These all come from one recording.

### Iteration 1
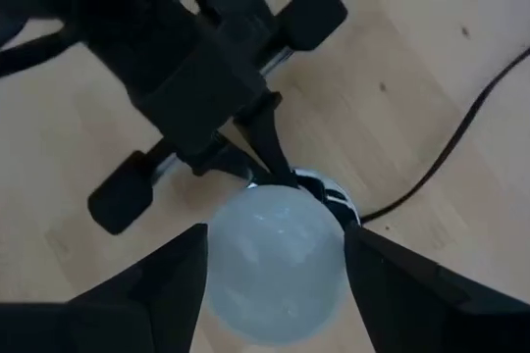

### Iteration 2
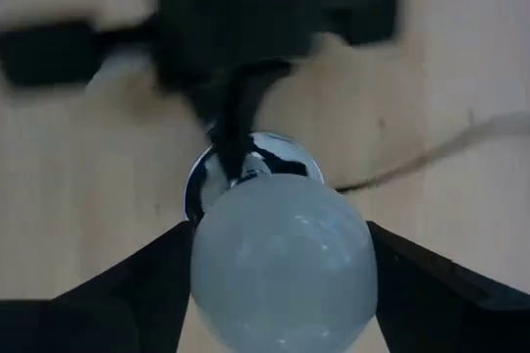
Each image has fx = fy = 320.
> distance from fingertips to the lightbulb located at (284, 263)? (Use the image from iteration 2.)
0.026 metres
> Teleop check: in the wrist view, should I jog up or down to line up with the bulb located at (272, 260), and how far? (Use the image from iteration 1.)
Down 0.007 metres
